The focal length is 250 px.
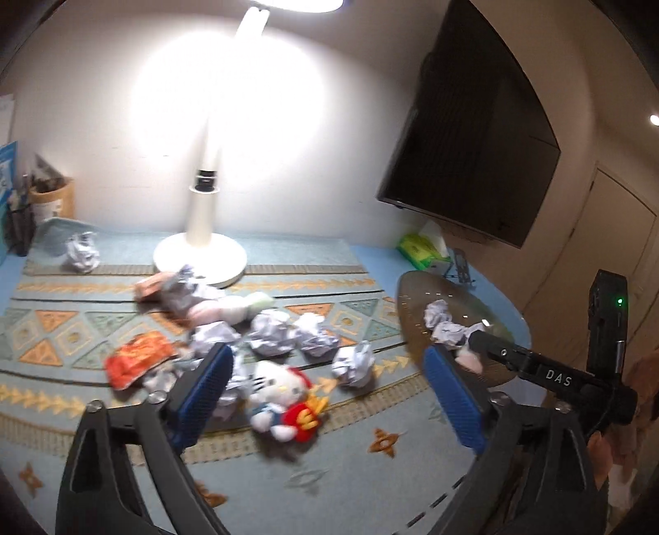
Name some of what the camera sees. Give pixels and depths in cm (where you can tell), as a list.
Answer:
- pen holder (52, 198)
- orange snack wrapper (136, 362): 18.2 cm
- green tissue pack (420, 247): 63.9 cm
- patterned blue mat (371, 473): 19.1 cm
- pink-white plush (223, 309): 26.1 cm
- dark screen (474, 144): 44.1 cm

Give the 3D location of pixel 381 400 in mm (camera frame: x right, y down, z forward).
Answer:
(66, 153, 275)

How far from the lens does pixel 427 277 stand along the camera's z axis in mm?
447

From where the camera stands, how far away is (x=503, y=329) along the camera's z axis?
0.39 meters

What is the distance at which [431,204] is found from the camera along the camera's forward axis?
503 mm

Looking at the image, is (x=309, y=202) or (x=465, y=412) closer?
(x=465, y=412)

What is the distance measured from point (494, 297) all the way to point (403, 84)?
54.1 centimetres

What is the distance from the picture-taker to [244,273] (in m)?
0.39

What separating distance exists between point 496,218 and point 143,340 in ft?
2.89

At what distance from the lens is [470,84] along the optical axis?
0.34 m

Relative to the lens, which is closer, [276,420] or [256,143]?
[276,420]

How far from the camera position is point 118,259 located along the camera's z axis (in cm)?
30.4

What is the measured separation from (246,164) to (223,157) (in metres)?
0.04

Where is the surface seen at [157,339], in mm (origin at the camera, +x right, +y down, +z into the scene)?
(-174, 67, 212)

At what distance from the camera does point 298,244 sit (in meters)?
0.53

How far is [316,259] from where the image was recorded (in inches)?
19.84

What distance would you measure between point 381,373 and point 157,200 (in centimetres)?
46.1
